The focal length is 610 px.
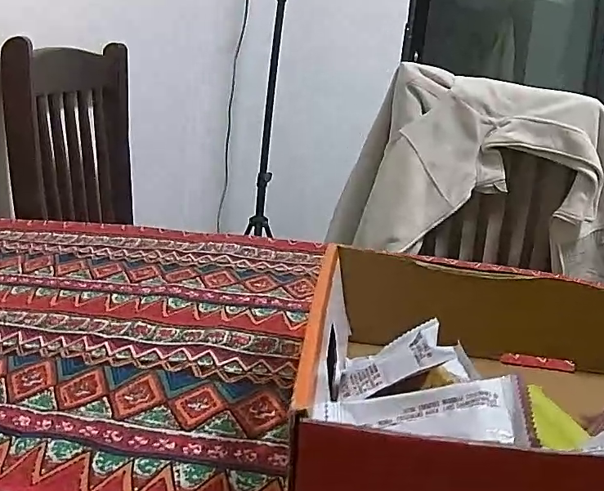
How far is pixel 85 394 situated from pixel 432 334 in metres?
0.203

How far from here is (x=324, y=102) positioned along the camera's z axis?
5.993 ft

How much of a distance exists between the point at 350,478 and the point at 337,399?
8.3 centimetres

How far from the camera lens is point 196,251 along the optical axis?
61.4 centimetres

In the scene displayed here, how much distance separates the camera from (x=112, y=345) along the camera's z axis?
39.7 cm

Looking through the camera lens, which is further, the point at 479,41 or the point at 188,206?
the point at 479,41

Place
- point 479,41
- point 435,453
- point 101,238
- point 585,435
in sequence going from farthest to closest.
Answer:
point 479,41 > point 101,238 > point 585,435 > point 435,453

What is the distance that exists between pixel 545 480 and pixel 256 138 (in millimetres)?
1683

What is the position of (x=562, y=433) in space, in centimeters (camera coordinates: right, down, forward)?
(13.5, 9.4, 28.4)

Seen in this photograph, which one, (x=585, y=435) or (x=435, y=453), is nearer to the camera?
(x=435, y=453)

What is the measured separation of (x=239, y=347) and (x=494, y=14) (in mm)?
1861

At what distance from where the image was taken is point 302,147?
1850mm

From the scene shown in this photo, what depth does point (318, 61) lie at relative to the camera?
179.4cm

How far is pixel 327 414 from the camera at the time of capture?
0.864 ft

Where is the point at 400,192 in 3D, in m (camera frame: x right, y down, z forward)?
(0.184, -0.103, 1.147)

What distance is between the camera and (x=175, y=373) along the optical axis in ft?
1.200

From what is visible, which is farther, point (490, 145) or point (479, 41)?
point (479, 41)

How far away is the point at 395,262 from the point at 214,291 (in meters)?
0.169

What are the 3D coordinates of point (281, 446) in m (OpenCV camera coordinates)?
(-0.011, 0.103, 0.304)

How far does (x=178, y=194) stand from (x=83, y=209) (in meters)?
0.545

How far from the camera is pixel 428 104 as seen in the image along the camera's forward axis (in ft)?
3.755

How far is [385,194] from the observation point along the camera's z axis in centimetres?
115.9

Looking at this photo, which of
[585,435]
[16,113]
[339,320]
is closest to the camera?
[585,435]
